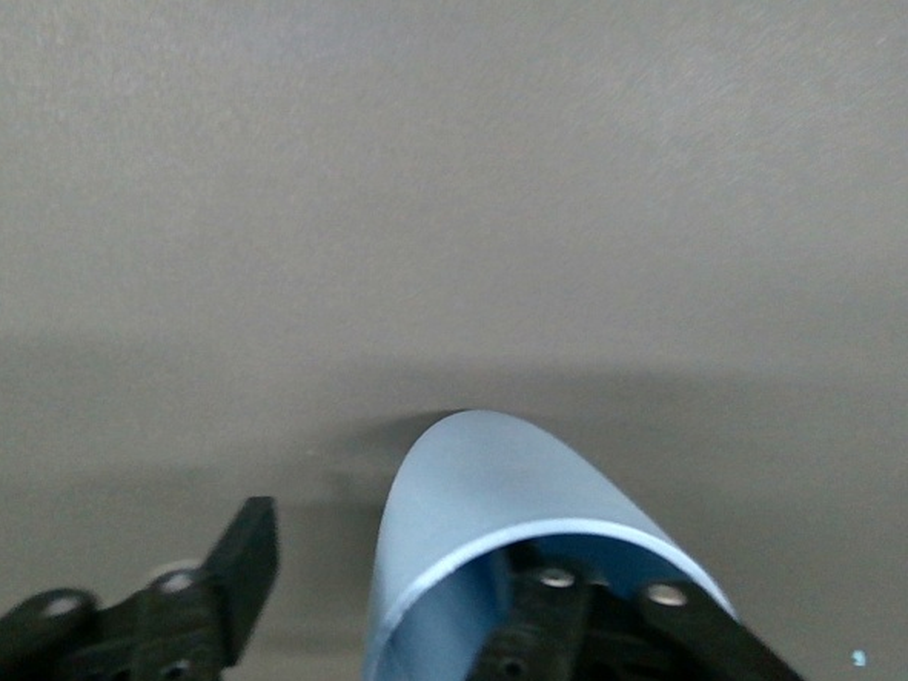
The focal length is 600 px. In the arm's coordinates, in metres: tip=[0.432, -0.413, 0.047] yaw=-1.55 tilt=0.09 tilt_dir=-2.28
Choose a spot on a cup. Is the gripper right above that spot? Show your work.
Cup: pixel (484, 488)
Where the gripper would land: (383, 550)
Error right in the image ~ 0.024 m
Error up in the image ~ 0.027 m
Image right, in the arm's axes = (cos(yaw), sin(yaw)) = (cos(-1.55), sin(-1.55)) = (0.021, -1.000)
Image up, in the arm's axes = (-sin(yaw), cos(yaw)) = (1.000, 0.021)
Move = error right * image right + error up * image up = 0.024 * (0.021, -1.000) + 0.027 * (1.000, 0.021) = (0.028, -0.023) m
New position = tip + move = (0.432, -0.413) + (0.028, -0.023) = (0.460, -0.436) m
Distance to move = sqrt(0.028**2 + (-0.023)**2) = 0.036 m
Lined up (within 0.02 m)? 0.036 >= 0.02, so no
